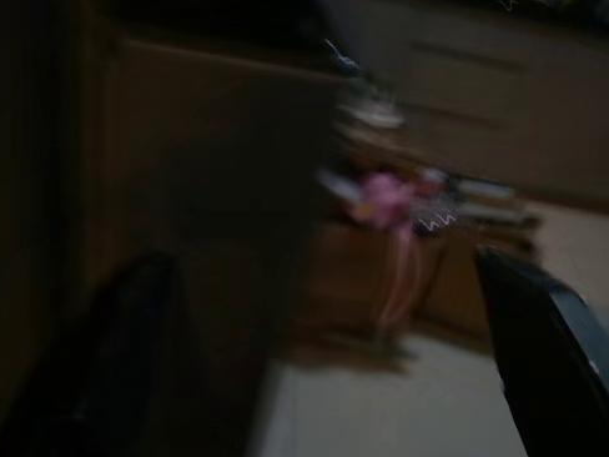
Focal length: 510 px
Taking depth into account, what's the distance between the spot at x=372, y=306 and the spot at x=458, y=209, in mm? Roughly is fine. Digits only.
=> 305
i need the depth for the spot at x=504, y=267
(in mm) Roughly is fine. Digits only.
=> 98
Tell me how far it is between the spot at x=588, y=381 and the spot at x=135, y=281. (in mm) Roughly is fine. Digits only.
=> 73
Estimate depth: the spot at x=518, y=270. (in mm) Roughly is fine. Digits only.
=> 94
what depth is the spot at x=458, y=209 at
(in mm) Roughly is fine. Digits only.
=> 1142
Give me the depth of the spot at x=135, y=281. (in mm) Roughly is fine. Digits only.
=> 89
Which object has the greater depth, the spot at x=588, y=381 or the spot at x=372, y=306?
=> spot at x=372, y=306
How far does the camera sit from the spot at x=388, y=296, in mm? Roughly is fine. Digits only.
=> 1030
